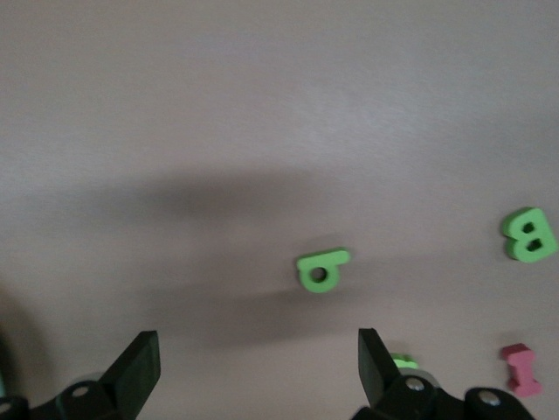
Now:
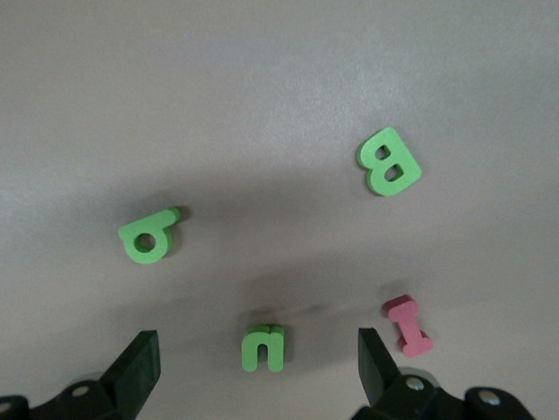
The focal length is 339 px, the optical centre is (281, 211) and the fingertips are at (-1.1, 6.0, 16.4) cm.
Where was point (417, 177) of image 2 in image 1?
[554, 251]
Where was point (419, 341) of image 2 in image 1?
[530, 385]
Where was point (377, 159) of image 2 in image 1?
[522, 232]
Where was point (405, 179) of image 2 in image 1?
[543, 251]
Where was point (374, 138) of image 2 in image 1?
[523, 215]
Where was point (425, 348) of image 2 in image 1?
[535, 392]
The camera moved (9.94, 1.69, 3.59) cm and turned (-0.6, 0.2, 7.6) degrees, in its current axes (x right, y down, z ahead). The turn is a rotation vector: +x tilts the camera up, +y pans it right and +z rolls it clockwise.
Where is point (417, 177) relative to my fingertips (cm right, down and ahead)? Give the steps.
In image 1: (554, 251)
Lens distortion: small
Corrected for the turn = (554, 251) rotated by (0.6, -0.2, -7.6) degrees = (555, 211)
Parallax in x = 555 - 417 = 138 px
Pixels from centre = 555 - 281 = 274 px
Depth = (focal length · move right - pixels from centre · move ahead) / parallax = (339 · 9.94 - 274 · 3.59) / 138 = (3369.66 - 983.66) / 138 = 2386 / 138 = 17.3 cm
Right of the camera = (x - centre x) · depth / focal length = (417 - 281) · 17.3 / 339 = 6.9 cm
Down from the camera = (y - centre y) · depth / focal length = (177 - 211) · 17.3 / 339 = -1.7 cm
From the fingertips = (right, down, depth) - fingertips = (6.9, -1.7, 17.3) - (-1.1, 6.0, 16.4) = (8.0, -7.7, 0.9) cm
Between the fingers? no
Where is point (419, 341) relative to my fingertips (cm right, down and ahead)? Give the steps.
In image 1: (530, 385)
Lens distortion: small
Corrected for the turn = (530, 385) rotated by (0.6, -0.2, -7.6) degrees = (547, 346)
Parallax in x = 547 - 419 = 128 px
Pixels from centre = 547 - 281 = 266 px
Depth = (focal length · move right - pixels from centre · move ahead) / parallax = (339 · 9.94 - 266 · 3.59) / 128 = (3369.66 - 954.94) / 128 = 2414.72 / 128 = 18.9 cm
Right of the camera = (x - centre x) · depth / focal length = (419 - 281) · 18.9 / 339 = 7.7 cm
Down from the camera = (y - centre y) · depth / focal length = (341 - 211) · 18.9 / 339 = 7.2 cm
From the fingertips = (right, down, depth) - fingertips = (7.7, 7.2, 18.9) - (-1.1, 6.0, 16.4) = (8.8, 1.2, 2.5) cm
Between the fingers? no
